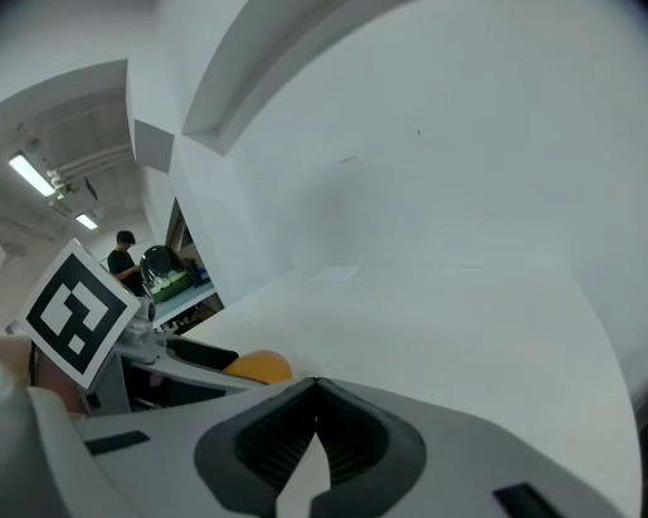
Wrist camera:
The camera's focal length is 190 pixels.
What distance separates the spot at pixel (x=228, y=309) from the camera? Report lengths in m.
around 0.520 metres

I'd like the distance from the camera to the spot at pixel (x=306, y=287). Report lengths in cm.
around 51.4 centimetres

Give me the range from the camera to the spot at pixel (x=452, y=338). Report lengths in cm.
around 20.3 centimetres

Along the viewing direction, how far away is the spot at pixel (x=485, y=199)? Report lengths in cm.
around 28.4 centimetres

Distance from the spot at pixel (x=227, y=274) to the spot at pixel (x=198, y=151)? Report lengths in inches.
around 21.8 inches

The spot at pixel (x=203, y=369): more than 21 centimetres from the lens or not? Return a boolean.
false

